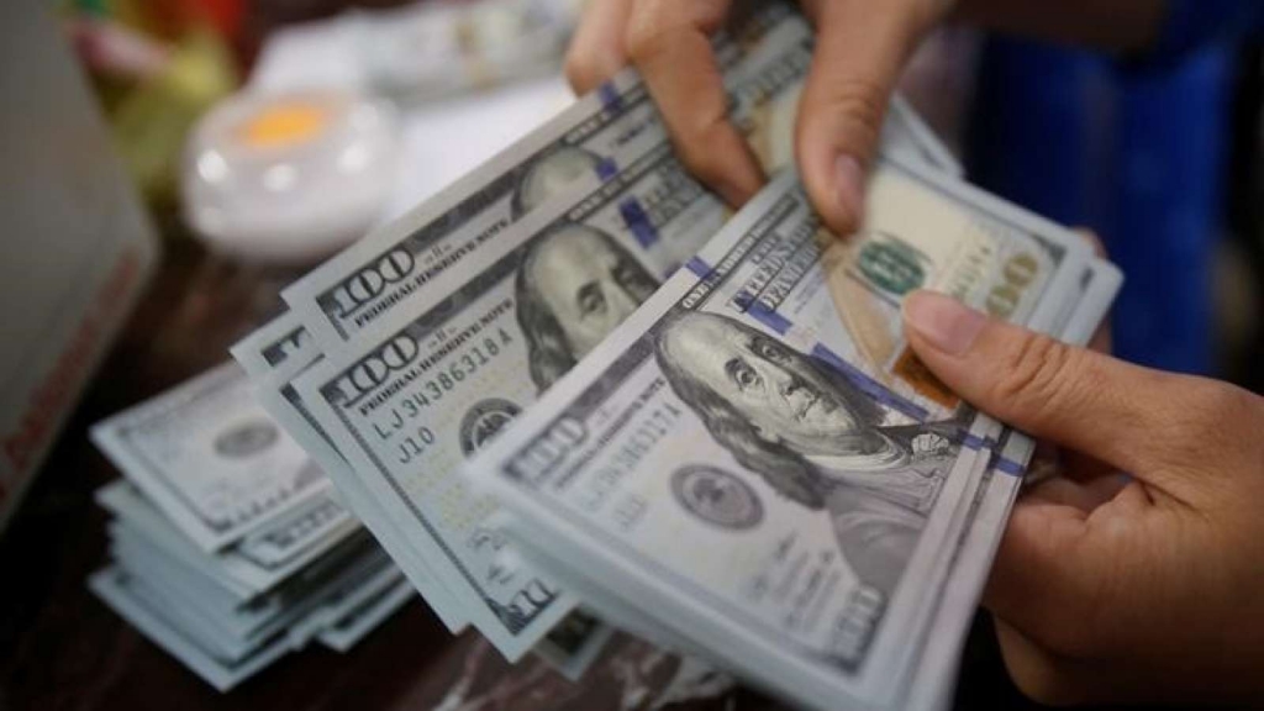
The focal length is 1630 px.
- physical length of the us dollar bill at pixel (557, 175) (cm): 14.4
